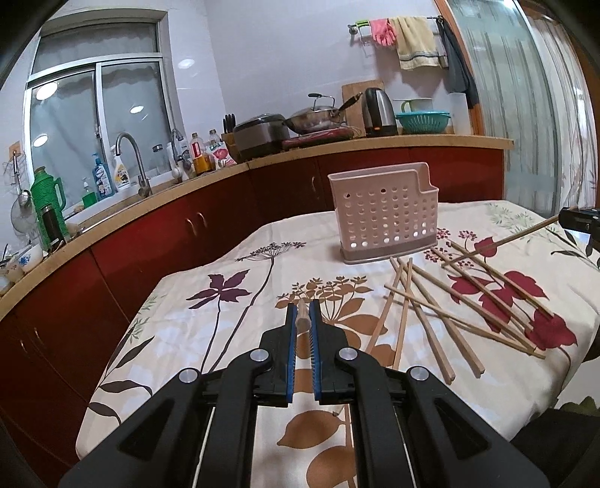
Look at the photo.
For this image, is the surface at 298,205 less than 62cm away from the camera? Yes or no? No
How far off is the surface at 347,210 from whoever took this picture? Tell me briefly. About 34.8cm from the camera.
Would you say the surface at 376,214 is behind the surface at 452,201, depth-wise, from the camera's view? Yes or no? No
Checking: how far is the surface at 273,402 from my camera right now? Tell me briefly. Close to 6.4cm.
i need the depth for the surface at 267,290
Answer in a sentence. It's roughly 37.2cm from the lens.
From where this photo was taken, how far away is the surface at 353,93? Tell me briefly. 109.2cm or so.
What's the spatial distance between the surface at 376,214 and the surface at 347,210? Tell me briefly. Looks like 4.8cm.
